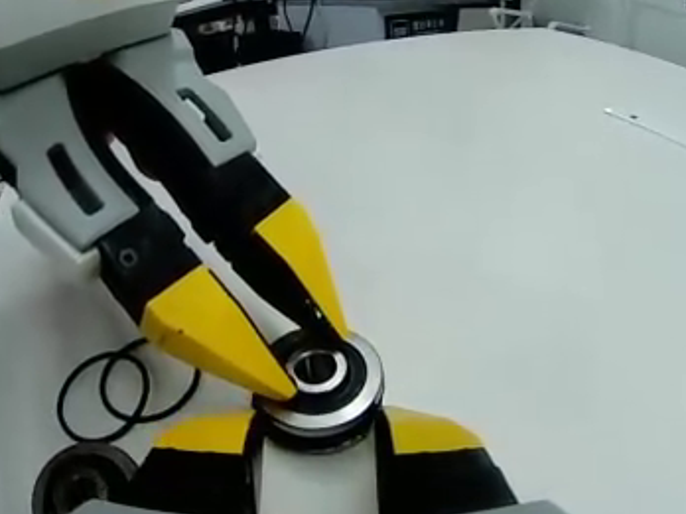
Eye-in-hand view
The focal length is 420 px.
Distance, the small silver metal wheel at 322,375 to the spot at 20,266?
215 mm
distance camera the small silver metal wheel at 322,375
128 mm
From the camera's viewpoint, is the spot at 81,255 closer in than the spot at 2,260? Answer yes or no.
yes
I want to know how far the spot at 81,255 is from the spot at 273,361.
60 mm
Given the spot at 582,22 and the spot at 273,361, return the one farther from the camera.
the spot at 582,22
How far would I have to move to get from the spot at 241,105 to the spot at 142,294 in a straight line?
373 mm
Guess how far the spot at 20,266 is from the lens.
209 mm
